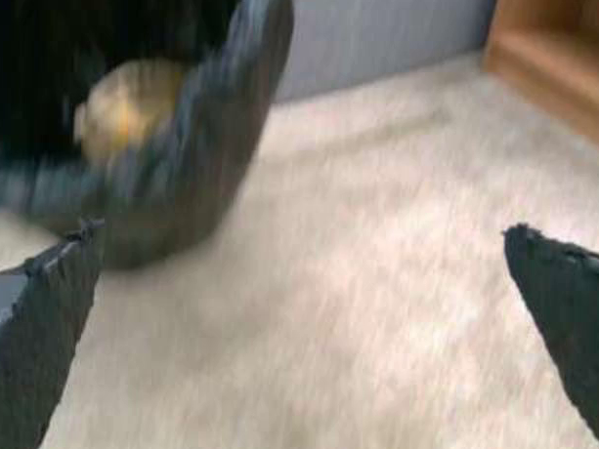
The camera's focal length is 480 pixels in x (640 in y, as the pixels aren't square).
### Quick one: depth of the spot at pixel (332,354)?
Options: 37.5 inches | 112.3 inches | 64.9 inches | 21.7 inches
21.7 inches

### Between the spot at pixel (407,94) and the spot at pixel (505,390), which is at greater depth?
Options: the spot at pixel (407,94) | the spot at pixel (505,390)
the spot at pixel (407,94)

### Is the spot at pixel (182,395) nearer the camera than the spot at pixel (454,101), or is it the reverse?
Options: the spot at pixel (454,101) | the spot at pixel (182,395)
the spot at pixel (182,395)

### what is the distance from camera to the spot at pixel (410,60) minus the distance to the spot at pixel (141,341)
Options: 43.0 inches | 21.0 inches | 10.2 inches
21.0 inches

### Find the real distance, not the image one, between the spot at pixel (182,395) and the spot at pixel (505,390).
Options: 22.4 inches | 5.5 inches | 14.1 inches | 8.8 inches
14.1 inches

